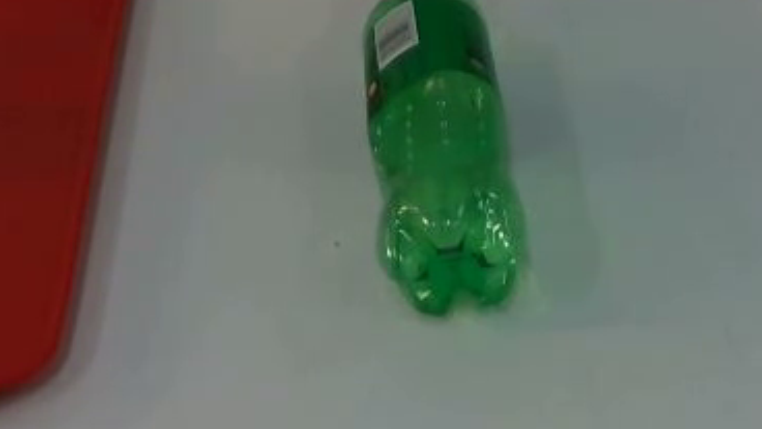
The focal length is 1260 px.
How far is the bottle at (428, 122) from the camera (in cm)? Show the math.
True size: about 5.9 cm
Edges: (370, 129), (502, 114)
Apparent size = sqrt((502 - 370)^2 + (129 - 114)^2) = 133 px
Depth = focal length * true size / apparent size = 1260 * 5.9 / 133 = 55.9 cm
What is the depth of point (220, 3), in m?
0.71
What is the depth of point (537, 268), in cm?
55.3
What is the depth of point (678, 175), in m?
0.58
